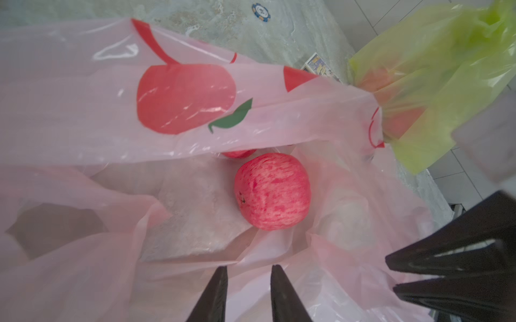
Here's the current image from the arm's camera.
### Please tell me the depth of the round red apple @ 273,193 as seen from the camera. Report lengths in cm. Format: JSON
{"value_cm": 17.0}

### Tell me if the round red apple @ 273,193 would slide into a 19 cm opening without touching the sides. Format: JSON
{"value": true}

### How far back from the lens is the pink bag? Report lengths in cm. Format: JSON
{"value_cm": 14.0}

